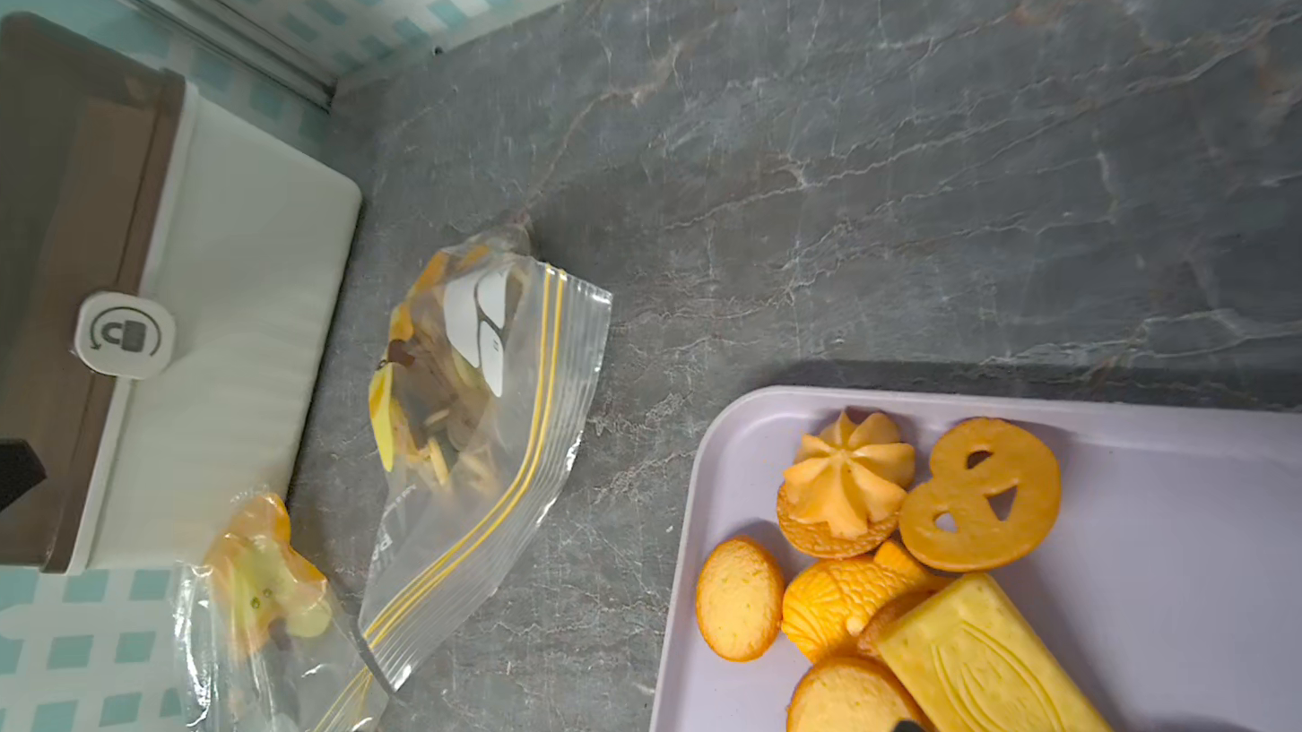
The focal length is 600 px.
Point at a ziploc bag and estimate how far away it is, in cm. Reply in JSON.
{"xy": [282, 687], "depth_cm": 47.6}
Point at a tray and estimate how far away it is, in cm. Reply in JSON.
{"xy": [1251, 590], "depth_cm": 15.2}
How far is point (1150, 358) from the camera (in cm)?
17.4
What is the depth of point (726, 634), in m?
0.227
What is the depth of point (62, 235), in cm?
36.8
